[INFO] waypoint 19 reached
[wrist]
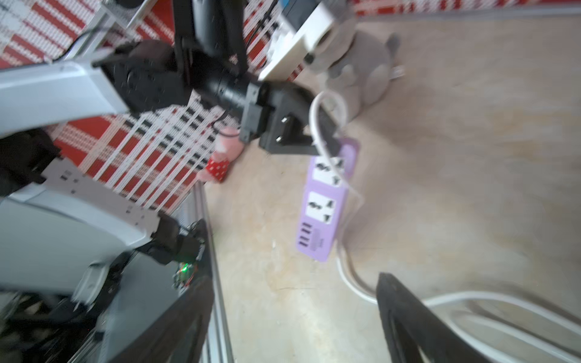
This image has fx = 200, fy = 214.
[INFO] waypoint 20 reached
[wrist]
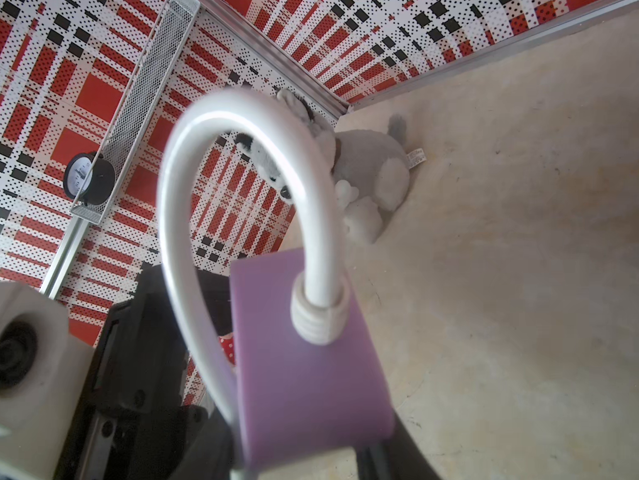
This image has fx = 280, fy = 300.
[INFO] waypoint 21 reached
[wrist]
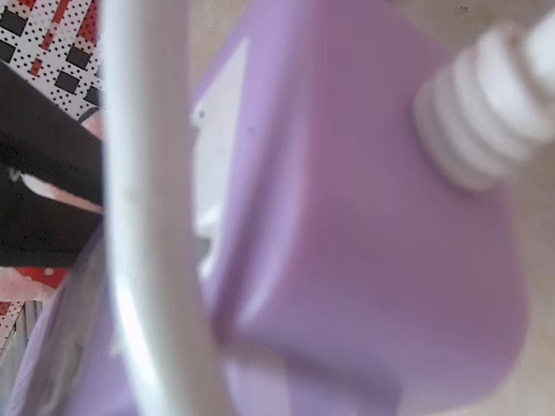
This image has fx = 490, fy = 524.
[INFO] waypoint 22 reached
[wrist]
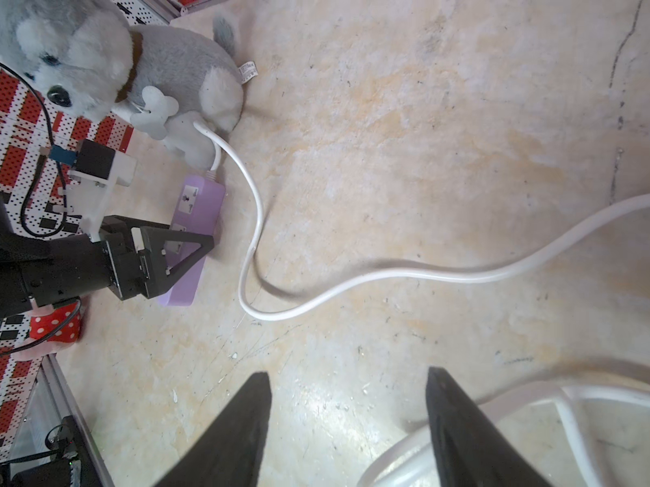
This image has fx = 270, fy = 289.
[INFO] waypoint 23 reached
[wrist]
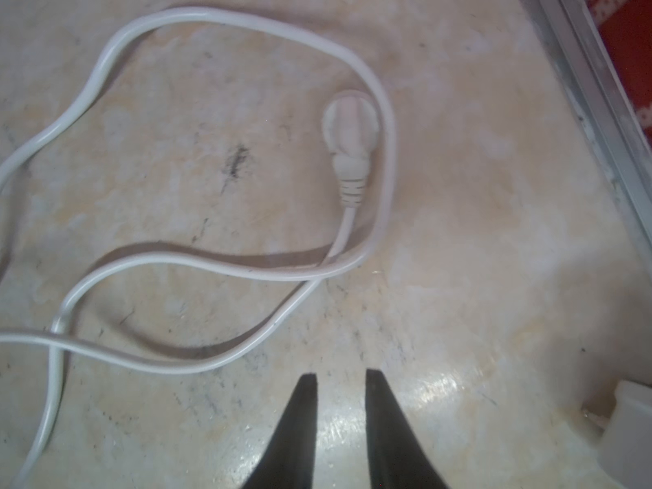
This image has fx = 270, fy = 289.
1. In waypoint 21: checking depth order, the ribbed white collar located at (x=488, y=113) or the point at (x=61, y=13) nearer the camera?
The ribbed white collar located at (x=488, y=113)
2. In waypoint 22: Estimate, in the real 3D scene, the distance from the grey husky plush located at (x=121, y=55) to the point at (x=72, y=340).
19.6 inches
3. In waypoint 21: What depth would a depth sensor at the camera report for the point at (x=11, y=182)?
5.3 inches
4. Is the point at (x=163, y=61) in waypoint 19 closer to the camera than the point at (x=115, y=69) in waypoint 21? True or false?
False
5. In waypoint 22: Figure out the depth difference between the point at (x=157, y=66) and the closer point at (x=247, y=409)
9.2 inches
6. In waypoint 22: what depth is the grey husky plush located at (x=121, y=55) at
11.2 inches
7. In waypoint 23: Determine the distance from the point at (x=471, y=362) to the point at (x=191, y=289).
7.5 inches
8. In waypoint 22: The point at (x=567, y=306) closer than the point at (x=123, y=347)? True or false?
True
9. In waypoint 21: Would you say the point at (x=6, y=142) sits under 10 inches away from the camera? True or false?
True
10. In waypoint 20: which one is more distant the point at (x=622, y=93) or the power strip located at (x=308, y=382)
The point at (x=622, y=93)
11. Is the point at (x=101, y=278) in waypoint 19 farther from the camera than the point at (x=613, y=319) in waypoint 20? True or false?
True
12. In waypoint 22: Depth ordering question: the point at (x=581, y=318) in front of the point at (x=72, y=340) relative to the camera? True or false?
True
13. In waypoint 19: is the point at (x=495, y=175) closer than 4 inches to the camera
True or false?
False
